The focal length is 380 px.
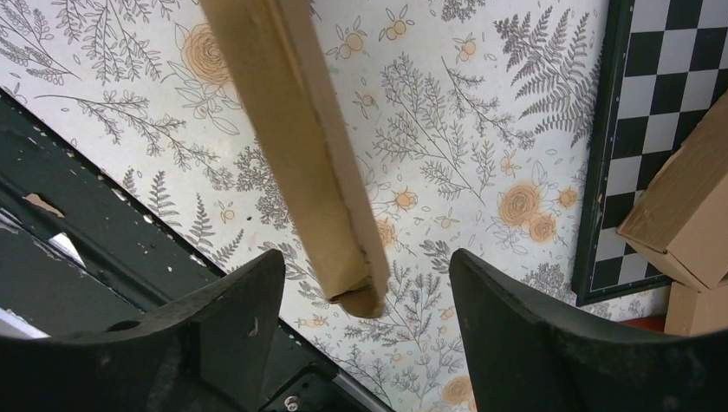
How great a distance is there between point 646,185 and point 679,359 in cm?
40.4

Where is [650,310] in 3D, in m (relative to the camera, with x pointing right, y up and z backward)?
(0.354, -0.129, -0.453)

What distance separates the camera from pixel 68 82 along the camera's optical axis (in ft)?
0.796

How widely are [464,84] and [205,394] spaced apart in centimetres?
29.2

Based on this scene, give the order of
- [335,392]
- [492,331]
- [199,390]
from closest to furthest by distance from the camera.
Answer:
[199,390] < [492,331] < [335,392]

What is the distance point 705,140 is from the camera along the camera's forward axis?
1.117 ft

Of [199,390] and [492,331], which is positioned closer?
[199,390]

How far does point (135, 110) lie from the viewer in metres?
0.257

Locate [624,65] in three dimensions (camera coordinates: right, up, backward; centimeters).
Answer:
(22.2, 12.0, -31.5)

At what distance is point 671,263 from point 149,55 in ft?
1.488

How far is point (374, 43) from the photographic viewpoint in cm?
28.1

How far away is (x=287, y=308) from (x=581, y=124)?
319mm

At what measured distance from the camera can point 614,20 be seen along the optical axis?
12.25 inches

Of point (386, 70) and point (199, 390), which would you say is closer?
point (199, 390)

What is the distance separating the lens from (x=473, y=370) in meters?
0.115

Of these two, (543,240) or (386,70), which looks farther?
(543,240)

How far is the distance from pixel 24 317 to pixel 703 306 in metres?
0.627

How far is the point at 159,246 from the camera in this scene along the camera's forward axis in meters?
0.288

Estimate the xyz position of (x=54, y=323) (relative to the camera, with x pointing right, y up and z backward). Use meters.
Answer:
(-0.235, -0.089, -0.283)

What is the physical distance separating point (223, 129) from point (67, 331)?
0.650 feet

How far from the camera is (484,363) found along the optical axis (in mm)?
104

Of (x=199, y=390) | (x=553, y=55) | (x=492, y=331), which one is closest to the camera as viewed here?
(x=199, y=390)

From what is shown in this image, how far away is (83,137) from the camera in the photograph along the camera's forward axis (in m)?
0.254
